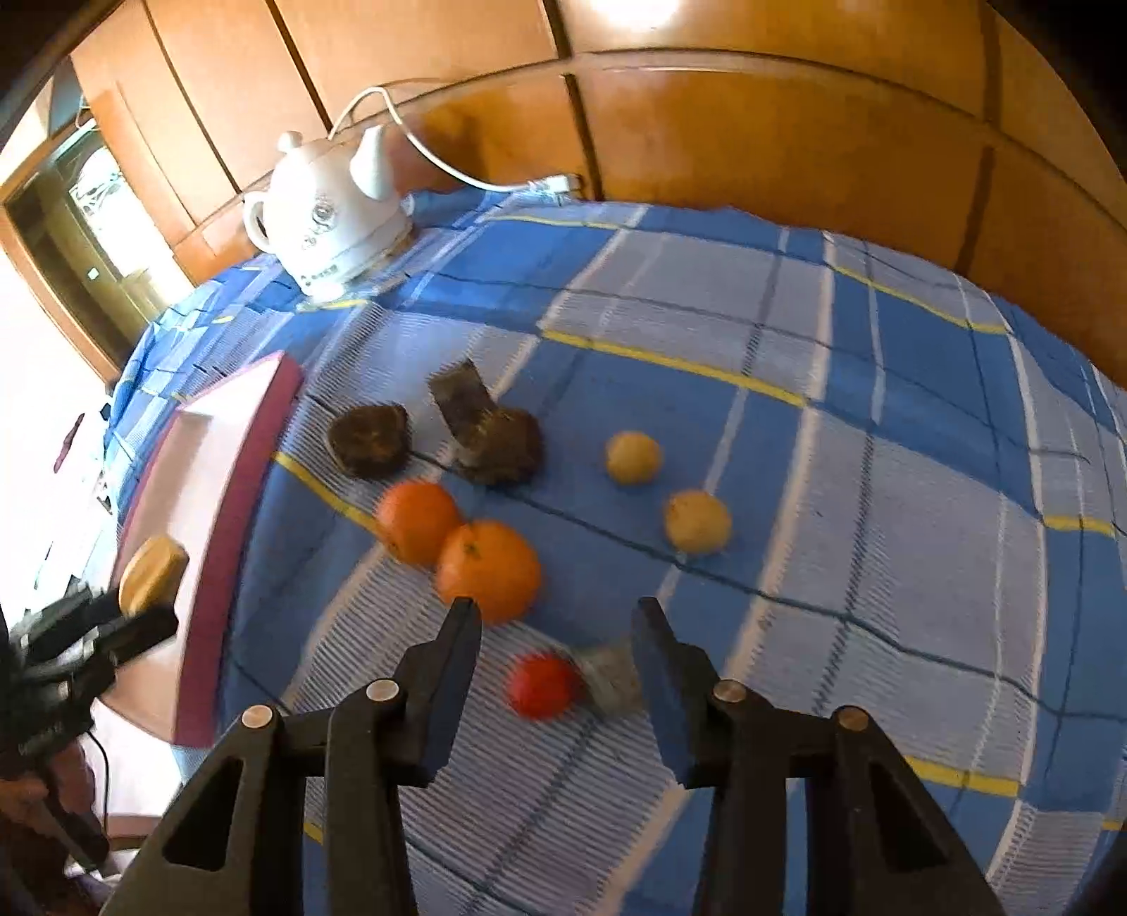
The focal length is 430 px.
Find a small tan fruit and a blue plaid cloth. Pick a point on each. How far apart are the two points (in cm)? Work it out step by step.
Small tan fruit: at (698, 523), depth ≈ 16.4 cm
Blue plaid cloth: at (917, 466), depth ≈ 16.6 cm
Difference in the image plane ≈ 13.4 cm
Depth difference = 16.6 − 16.4 = 0.2 cm
Straight-line distance = √(difference in the image plane² + depth difference²) = √(13.4² + 0.2²) = 13.4 cm
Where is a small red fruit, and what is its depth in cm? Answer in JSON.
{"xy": [546, 682], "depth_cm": 14.2}
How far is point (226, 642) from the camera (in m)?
0.194
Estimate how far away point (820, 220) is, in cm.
29.0
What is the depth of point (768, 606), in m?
0.157
